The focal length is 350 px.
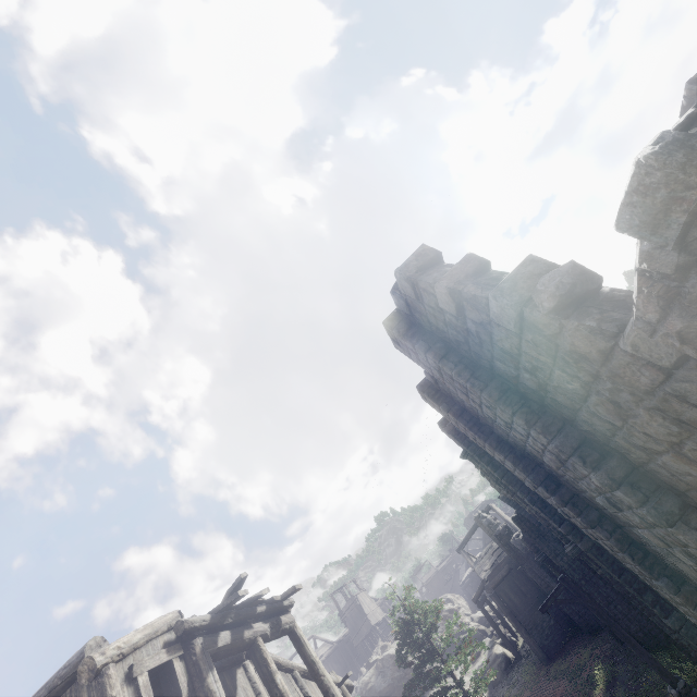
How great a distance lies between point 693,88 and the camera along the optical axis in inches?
318

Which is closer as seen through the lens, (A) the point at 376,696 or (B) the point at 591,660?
(B) the point at 591,660

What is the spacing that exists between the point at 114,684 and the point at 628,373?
9547mm

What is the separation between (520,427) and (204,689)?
860cm

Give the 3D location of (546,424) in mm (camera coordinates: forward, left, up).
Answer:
(5719, -3244, -1242)

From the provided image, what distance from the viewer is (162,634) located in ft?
25.8

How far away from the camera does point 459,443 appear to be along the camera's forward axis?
15297 mm

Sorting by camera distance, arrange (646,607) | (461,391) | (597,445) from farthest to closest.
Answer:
(646,607) > (461,391) > (597,445)

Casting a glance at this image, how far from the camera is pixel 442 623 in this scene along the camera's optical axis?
3559 cm

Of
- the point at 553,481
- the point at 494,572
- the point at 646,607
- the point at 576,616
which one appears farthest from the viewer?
the point at 494,572

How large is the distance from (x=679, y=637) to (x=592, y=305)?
14082mm

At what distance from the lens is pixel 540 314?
3844 mm

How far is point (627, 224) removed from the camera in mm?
1849

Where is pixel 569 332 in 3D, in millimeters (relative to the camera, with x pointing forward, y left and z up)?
(3719, -2353, 169)

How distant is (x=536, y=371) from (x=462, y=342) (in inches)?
59.4

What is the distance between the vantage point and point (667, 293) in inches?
79.8

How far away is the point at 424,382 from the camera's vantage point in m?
11.4

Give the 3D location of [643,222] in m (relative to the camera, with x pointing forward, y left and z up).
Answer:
(1.78, -1.50, 0.64)

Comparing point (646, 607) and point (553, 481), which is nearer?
point (553, 481)

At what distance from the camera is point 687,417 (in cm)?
335

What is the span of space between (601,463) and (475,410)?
14.2 feet

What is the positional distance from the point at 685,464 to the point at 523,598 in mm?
27409

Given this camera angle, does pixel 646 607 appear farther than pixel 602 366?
Yes
